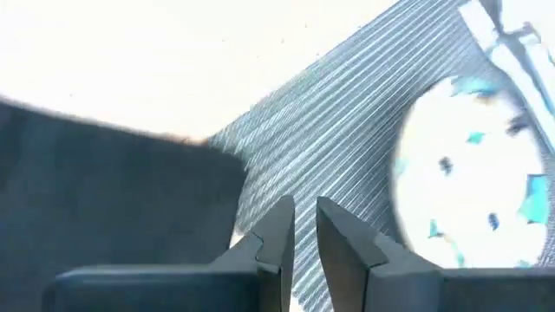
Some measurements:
**Report the point-to-point distance between the plain black cloth napkin near (114, 182) and pixel (385, 239).
A: 0.166m
B: 0.102m**
A: 0.166m

**checking depth order, pixel (351, 256) or pixel (101, 253) nearer the camera?
A: pixel (101, 253)
B: pixel (351, 256)**
B: pixel (351, 256)

**distance from camera to the plain black cloth napkin near (114, 182)?
A: 0.174m
B: 0.048m
C: 0.092m**
A: 0.174m

